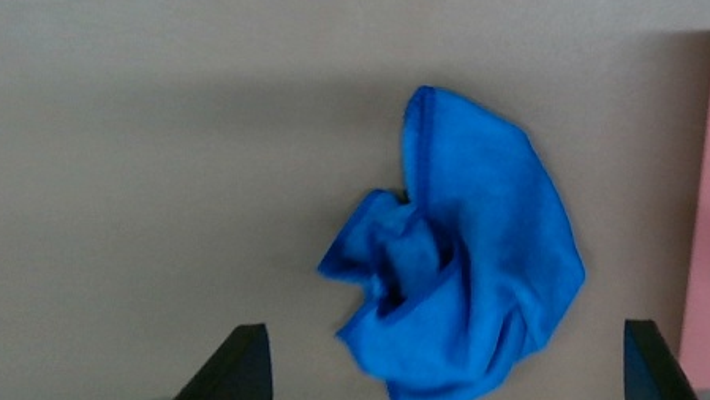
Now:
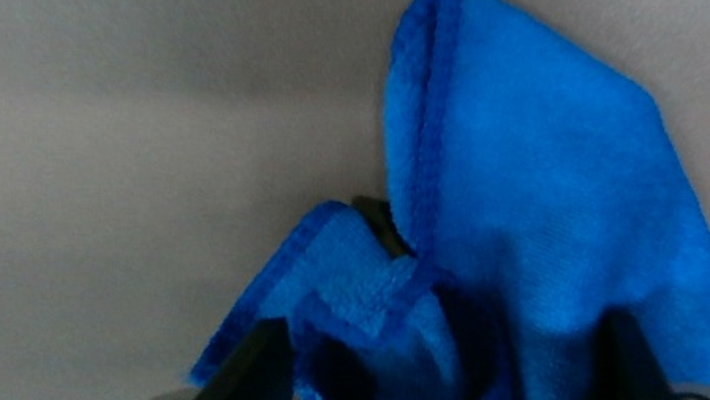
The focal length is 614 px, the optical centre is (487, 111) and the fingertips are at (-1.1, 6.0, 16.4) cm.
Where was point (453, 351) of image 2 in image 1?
[434, 246]
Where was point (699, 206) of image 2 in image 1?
[552, 183]
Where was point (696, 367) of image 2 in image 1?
[554, 261]
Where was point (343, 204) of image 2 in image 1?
[384, 190]
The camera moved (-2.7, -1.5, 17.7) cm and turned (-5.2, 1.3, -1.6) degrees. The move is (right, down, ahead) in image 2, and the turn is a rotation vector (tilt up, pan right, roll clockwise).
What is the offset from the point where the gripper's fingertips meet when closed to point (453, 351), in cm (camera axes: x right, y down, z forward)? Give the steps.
In image 1: (434, 246)
Lens distortion: small
Without the rotation = (434, 246) rotated by (5.2, -1.3, 1.6) degrees = (418, 187)
Parallax in y = 187 - 351 = -164 px
Pixels from centre = 187 - 111 = 76 px
Depth = (focal length * move down - pixels from centre * move ahead) / parallax = (614 * (-1.5) - 76 * 17.7) / (-164) = (-921 - 1345.2) / (-164) = -2266.2 / (-164) = 13.8 cm
Right of the camera = (x - centre x) * depth / focal length = (453 - 487) * 13.8 / 614 = -0.8 cm
Down from the camera = (y - centre y) * depth / focal length = (351 - 111) * 13.8 / 614 = 5.4 cm
From the fingertips = (right, down, depth) - fingertips = (-0.8, 5.4, 13.8) - (-1.1, 6.0, 16.4) = (0.3, -0.6, -2.6) cm
Between the fingers? maybe
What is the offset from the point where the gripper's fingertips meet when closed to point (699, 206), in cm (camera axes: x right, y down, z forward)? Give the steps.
In image 1: (552, 183)
Lens distortion: small
Without the rotation = (552, 183) rotated by (5.2, -1.3, 1.6) degrees = (536, 128)
Parallax in x = 536 - 699 = -163 px
Pixels from centre = 536 - 487 = 49 px
Depth = (focal length * move right - pixels from centre * move ahead) / parallax = (614 * (-2.7) - 49 * 17.7) / (-163) = (-1657.8 - 867.3) / (-163) = -2525.1 / (-163) = 15.5 cm
Right of the camera = (x - centre x) * depth / focal length = (699 - 487) * 15.5 / 614 = 5.4 cm
Down from the camera = (y - centre y) * depth / focal length = (206 - 111) * 15.5 / 614 = 2.4 cm
From the fingertips = (right, down, depth) - fingertips = (5.4, 2.4, 15.5) - (-1.1, 6.0, 16.4) = (6.5, -3.6, -0.9) cm
Between the fingers? no
